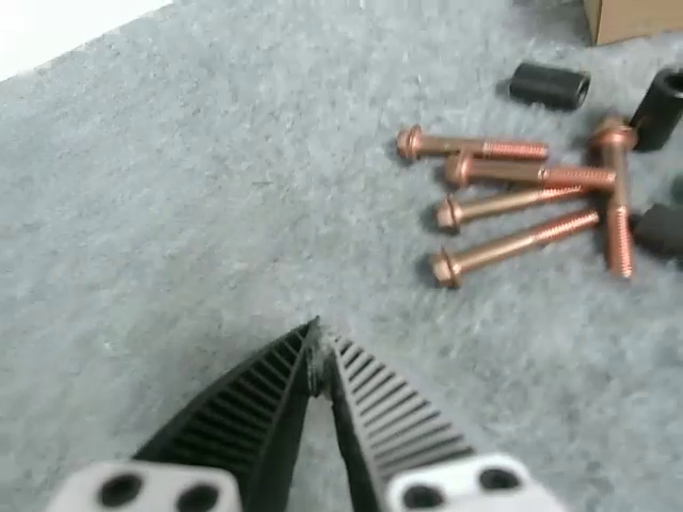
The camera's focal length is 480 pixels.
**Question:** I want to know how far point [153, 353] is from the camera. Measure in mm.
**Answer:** Maybe 254 mm.

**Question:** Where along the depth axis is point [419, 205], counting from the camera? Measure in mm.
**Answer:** I'd say 236 mm.

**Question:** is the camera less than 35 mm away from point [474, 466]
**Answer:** no

